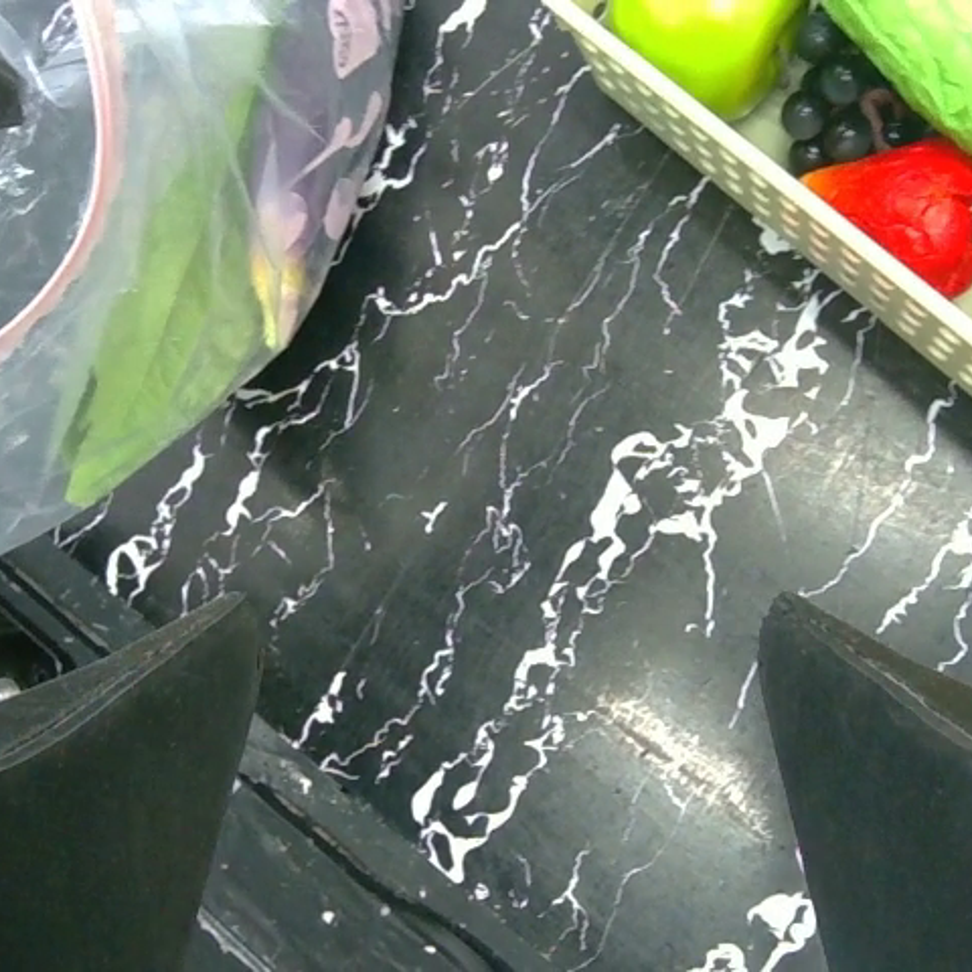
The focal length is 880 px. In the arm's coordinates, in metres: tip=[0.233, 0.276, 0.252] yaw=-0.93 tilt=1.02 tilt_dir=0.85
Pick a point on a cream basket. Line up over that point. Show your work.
Cream basket: at (873, 268)
Going straight down, the gripper lands at: (682, 597)
Error right in the image ≈ 0.077 m
Error up in the image ≈ 0.111 m
Image right, in the arm's axes = (cos(yaw), sin(yaw)) = (cos(-0.93), sin(-0.93)) = (0.598, -0.802)
Image up, in the arm's axes = (-sin(yaw), cos(yaw)) = (0.802, 0.598)
Move = error right · image right + error up · image up = 0.077 · (0.598, -0.802) + 0.111 · (0.802, 0.598) = (0.135, 0.005) m
New position = tip + move = (0.233, 0.276) + (0.135, 0.005) = (0.368, 0.281) m
Distance to move = √(0.135² + 0.005²) = 0.135 m
Lined up before the move (within 0.02 m)? 0.135 ≥ 0.02, so no
